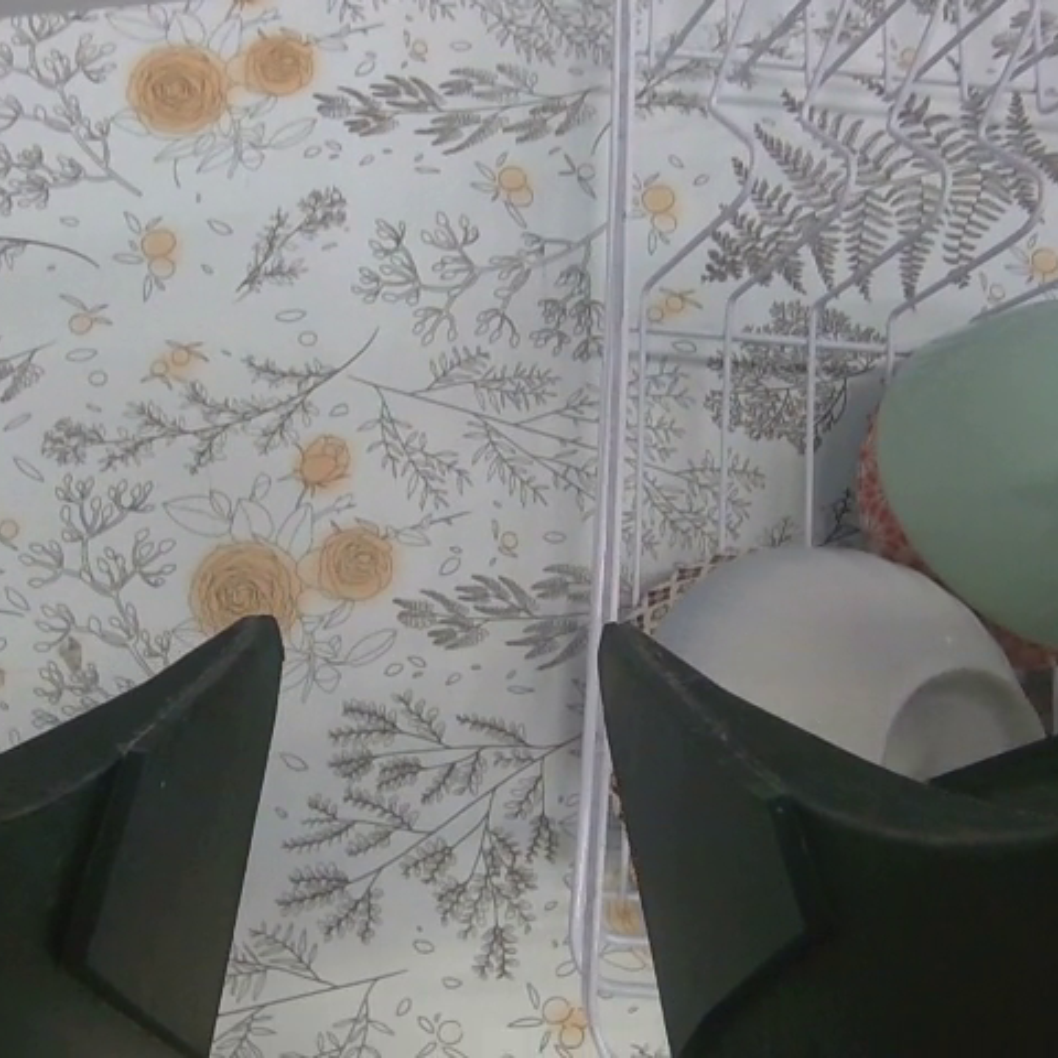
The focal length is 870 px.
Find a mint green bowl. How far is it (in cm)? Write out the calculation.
Pixel: (1023, 424)
Opposite edges: (1021, 309), (1021, 635)
Size in the image = 635 - 309 = 326 px
True size ≈ 10.1 cm
Distance from the camera = focal length × true size / size in the image = 870 × 10.1 / 326 = 27.0 cm
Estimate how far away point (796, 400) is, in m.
0.33
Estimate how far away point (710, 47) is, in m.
0.35
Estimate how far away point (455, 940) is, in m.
0.29
